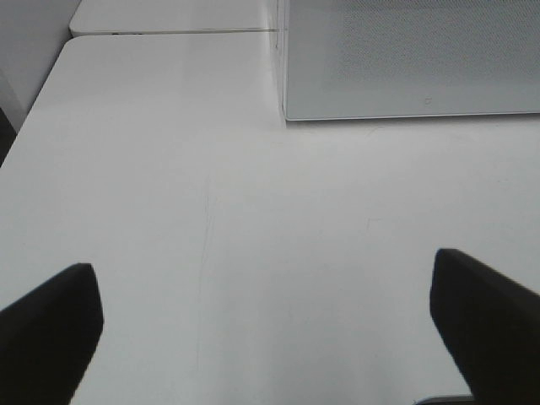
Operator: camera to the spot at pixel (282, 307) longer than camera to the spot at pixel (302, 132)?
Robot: no
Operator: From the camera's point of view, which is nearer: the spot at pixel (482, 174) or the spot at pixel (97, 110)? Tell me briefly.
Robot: the spot at pixel (482, 174)
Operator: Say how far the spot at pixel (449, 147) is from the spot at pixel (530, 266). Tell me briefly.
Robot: Close to 16.2 centimeters.
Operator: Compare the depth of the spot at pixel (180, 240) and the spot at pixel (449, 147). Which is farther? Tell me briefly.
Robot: The spot at pixel (449, 147) is further away.
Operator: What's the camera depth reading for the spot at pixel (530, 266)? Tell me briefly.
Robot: I'd estimate 39.3 centimeters.
